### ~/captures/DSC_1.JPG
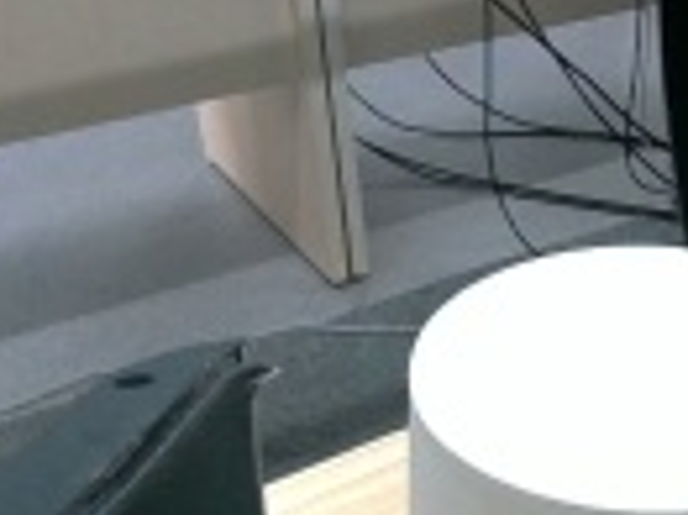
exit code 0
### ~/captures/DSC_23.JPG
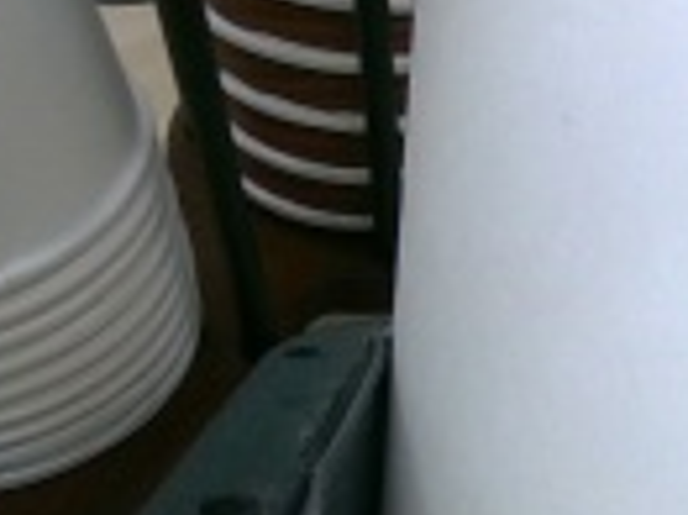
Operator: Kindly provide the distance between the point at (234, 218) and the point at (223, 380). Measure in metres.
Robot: 0.04
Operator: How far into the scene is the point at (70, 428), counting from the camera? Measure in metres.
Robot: 0.22
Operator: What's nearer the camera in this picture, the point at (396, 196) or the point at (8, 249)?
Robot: point at (8, 249)
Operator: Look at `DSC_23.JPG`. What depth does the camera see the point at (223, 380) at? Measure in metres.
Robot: 0.24
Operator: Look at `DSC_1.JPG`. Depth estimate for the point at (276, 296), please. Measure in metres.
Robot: 1.76
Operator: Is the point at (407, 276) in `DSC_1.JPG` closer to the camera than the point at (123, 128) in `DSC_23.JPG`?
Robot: no
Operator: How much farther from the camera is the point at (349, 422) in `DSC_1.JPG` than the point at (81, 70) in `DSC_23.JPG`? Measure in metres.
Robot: 1.27
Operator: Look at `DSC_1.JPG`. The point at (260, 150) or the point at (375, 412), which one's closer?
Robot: point at (375, 412)
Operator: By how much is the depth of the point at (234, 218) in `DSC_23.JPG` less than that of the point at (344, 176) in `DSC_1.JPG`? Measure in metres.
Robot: 1.47
